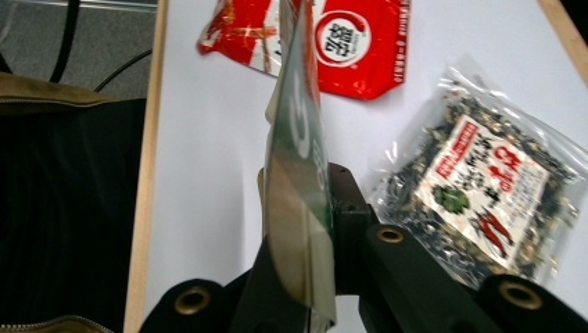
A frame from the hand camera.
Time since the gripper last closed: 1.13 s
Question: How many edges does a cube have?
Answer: A cube has twelve edges.

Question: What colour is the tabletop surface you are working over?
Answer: White

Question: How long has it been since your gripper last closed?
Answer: 1.13 s

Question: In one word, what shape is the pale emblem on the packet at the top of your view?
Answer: Round

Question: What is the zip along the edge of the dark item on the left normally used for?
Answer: It is used to fasten and unfasten an opening.

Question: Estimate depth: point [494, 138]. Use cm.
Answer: Somewhere near 30.3 cm.

